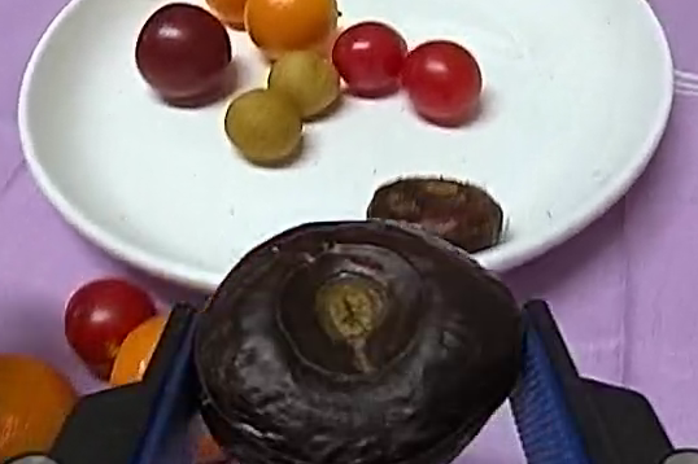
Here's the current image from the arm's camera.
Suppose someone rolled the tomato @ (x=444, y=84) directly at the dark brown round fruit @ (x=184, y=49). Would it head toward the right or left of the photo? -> Left.
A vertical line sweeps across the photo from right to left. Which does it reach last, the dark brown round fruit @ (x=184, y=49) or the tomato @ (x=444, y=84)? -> The dark brown round fruit.
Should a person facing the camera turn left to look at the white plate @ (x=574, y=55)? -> Yes.
